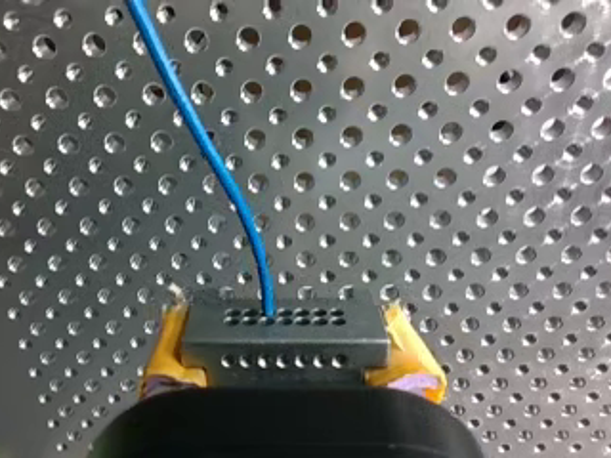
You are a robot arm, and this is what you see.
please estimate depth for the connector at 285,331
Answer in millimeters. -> around 115 mm
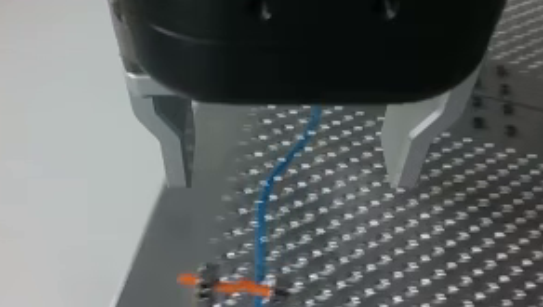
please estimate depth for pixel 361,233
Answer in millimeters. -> around 431 mm
